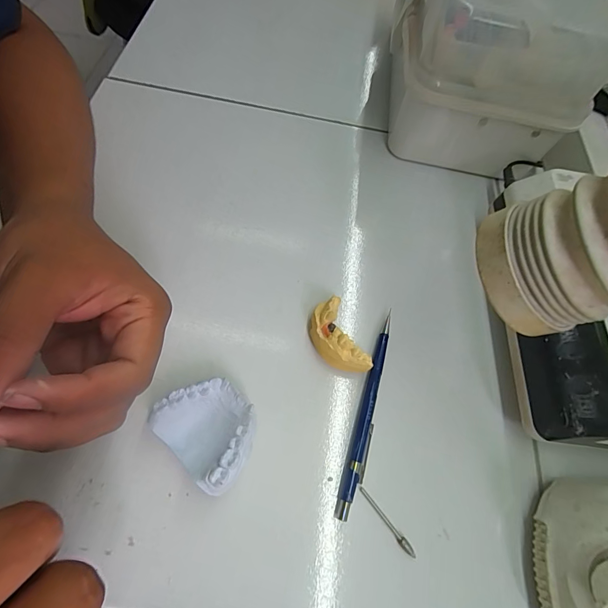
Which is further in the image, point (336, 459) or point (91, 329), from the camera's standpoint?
point (336, 459)

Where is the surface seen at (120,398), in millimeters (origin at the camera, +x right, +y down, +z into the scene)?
(-79, 41, 152)

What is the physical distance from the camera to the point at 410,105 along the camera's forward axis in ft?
0.991

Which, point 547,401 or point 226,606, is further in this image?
point 547,401

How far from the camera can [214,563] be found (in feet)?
0.646

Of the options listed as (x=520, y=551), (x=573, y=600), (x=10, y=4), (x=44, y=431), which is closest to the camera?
(x=44, y=431)

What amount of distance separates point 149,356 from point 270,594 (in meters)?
0.149

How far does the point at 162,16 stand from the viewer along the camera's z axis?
0.820 metres

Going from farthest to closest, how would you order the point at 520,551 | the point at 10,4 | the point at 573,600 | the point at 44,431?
the point at 10,4 → the point at 520,551 → the point at 573,600 → the point at 44,431

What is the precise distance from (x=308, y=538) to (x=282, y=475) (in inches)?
1.43

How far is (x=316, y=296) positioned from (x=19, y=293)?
0.575 feet

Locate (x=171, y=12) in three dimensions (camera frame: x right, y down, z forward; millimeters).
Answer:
(-304, -668, 804)

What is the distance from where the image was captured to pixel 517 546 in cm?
21.7

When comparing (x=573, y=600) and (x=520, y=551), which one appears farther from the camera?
(x=520, y=551)

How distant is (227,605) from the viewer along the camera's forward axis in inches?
7.47

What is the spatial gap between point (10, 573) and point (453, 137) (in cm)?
37.8

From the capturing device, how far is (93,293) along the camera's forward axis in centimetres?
16.3

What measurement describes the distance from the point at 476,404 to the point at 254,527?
173 mm

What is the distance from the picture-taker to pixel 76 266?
158 millimetres

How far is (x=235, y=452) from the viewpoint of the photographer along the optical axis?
0.659 feet

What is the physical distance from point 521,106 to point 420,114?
0.248 ft

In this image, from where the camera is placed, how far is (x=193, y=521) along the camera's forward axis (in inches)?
8.00

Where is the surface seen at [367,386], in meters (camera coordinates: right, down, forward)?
(0.043, 0.057, 0.243)
